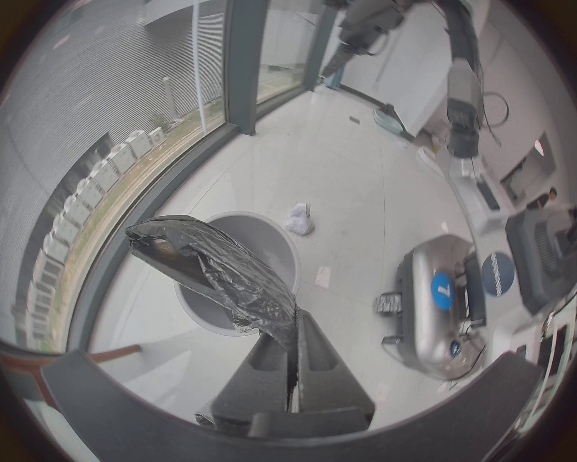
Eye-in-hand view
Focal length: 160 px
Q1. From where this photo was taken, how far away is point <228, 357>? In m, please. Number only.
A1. 0.36

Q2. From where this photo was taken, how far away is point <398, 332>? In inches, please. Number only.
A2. 18

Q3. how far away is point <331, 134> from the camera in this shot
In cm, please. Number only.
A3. 101

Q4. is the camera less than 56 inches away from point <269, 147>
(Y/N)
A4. Y

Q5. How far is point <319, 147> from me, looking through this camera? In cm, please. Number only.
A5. 89

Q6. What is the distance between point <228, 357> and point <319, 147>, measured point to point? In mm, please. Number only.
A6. 1094

